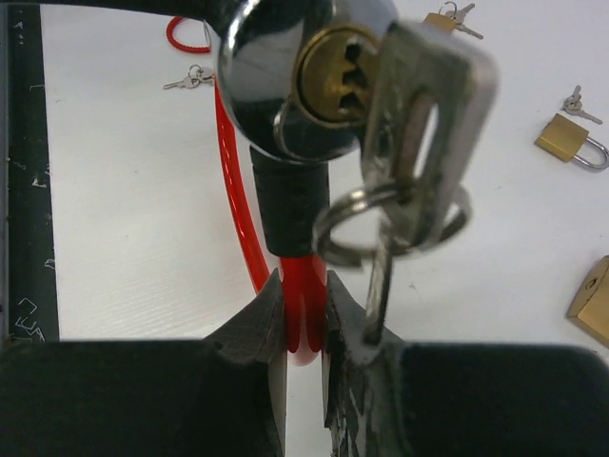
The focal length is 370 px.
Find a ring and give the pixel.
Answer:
(391,224)

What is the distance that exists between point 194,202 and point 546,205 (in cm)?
27.7

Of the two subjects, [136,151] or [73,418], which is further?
[136,151]

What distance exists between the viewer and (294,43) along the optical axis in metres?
0.074

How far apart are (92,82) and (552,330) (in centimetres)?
42.4

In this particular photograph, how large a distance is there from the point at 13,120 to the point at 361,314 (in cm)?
37.4

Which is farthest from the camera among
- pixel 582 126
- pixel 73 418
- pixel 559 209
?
pixel 582 126

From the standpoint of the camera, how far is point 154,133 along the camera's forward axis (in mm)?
312

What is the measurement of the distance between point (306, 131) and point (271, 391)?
55mm

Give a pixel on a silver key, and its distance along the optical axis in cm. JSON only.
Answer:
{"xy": [419, 106], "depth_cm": 6.1}

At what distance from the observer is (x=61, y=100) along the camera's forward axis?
12.82 inches

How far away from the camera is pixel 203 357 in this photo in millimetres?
38

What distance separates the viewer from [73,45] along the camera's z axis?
1.162 feet

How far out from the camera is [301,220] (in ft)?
0.317

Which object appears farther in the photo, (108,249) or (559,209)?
(559,209)

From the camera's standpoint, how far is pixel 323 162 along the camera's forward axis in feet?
0.293

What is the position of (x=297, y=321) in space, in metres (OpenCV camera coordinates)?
(-0.003, 0.028, 0.117)

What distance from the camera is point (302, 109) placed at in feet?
0.261

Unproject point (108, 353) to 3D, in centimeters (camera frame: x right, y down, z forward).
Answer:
(-1.9, 1.1, 3.4)

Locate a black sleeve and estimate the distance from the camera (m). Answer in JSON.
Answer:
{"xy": [290, 214], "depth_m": 0.096}
